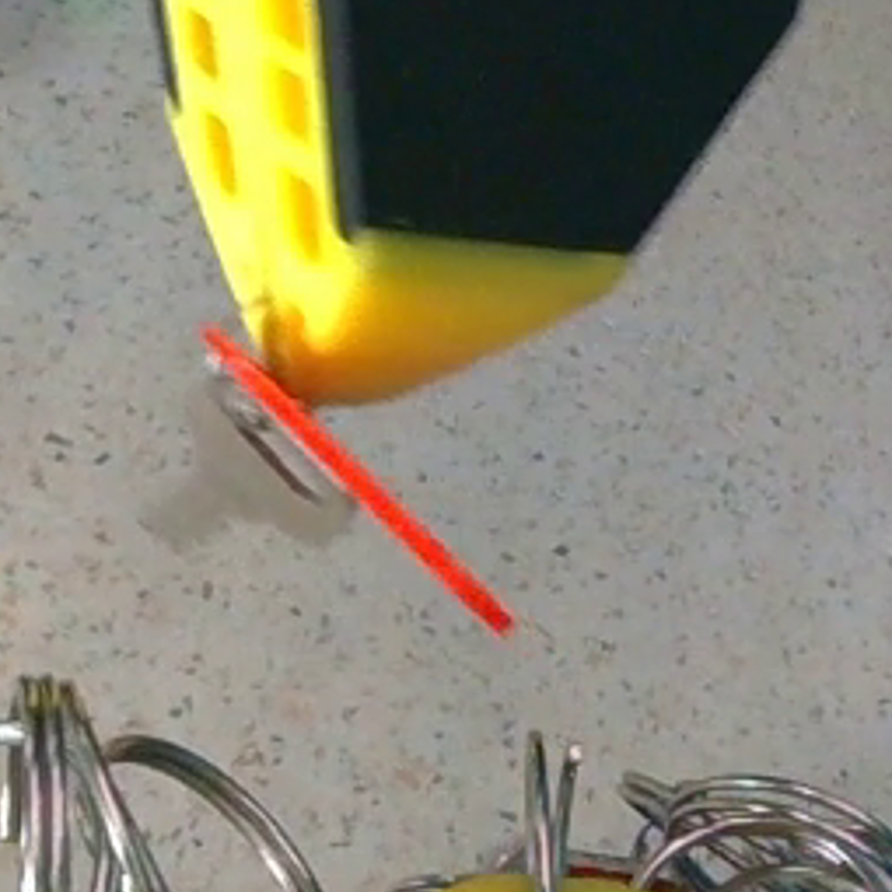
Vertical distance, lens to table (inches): 10
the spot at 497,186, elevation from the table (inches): 7
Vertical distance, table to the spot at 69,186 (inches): 0
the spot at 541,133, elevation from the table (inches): 7
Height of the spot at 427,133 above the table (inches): 7
